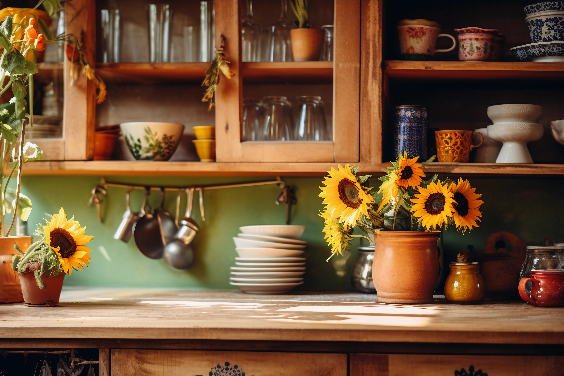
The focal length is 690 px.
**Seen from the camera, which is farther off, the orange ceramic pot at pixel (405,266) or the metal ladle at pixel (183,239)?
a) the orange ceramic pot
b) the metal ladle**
b

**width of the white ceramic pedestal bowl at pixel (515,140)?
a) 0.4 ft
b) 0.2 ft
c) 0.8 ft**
a

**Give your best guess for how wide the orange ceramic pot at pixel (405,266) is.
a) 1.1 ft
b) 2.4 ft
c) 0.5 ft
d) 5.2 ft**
c

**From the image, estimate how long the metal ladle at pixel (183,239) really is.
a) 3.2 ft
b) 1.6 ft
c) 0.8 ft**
c

